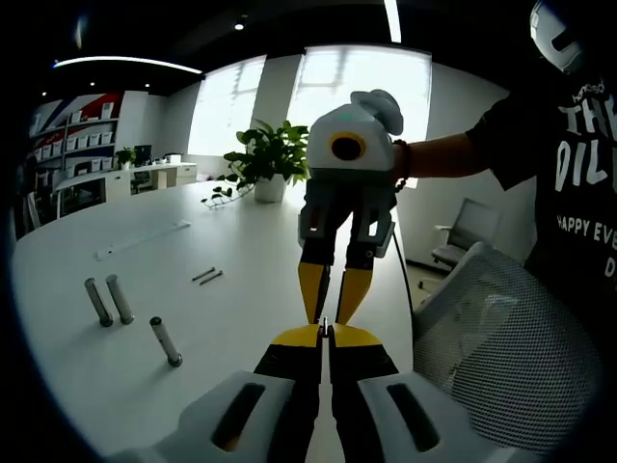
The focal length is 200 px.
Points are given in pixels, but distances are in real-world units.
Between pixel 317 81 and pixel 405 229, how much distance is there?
2.304 meters

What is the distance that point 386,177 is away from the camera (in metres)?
0.162

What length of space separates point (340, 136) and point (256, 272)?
289 mm

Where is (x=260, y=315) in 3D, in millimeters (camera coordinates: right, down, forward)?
(-82, 110, 255)

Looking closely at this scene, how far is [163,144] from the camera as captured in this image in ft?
12.028

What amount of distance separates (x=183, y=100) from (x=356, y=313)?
5.439 m

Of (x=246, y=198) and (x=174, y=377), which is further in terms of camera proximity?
(x=246, y=198)

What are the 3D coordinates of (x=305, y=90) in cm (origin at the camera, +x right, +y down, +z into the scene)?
(-21.8, -201.9, 232.7)

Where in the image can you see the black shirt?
(588,227)

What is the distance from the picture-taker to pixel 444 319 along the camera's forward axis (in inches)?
9.63

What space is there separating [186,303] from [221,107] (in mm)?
3995

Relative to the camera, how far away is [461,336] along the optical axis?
0.204 m

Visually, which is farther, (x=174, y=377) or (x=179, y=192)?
(x=179, y=192)

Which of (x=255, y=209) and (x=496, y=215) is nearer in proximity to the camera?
(x=255, y=209)

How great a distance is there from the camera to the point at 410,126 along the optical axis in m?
2.037

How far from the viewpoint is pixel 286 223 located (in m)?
0.635

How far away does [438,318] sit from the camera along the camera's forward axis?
10.09 inches

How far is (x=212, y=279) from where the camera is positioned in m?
0.303
